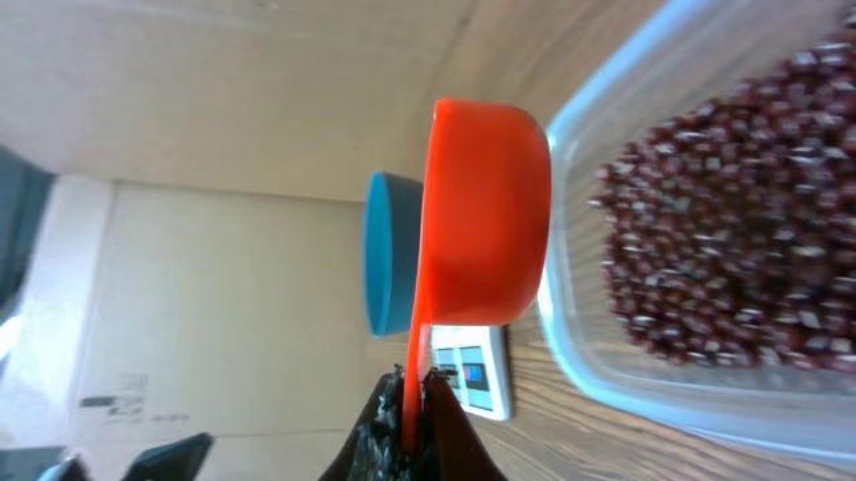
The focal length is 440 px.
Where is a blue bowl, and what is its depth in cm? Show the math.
Position in the image: (393, 202)
Opposite edges: (386, 335), (395, 175)
Apparent size = sqrt((395 - 386)^2 + (335 - 175)^2) = 160 px
Physical size ≈ 14.4 cm
Distance from the camera = focal length * physical size / apparent size = 440 * 14.4 / 160 = 39.6 cm
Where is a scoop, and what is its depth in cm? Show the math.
Position in the image: (486, 195)
Opposite edges: (418, 273), (537, 285)
Apparent size = sqrt((537 - 418)^2 + (285 - 273)^2) = 120 px
Physical size ≈ 2.7 cm
Distance from the camera = focal length * physical size / apparent size = 440 * 2.7 / 120 = 9.9 cm
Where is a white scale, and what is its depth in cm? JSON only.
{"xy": [468, 348], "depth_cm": 40.5}
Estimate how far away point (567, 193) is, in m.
0.19
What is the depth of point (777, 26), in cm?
11.4
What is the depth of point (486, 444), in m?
0.41
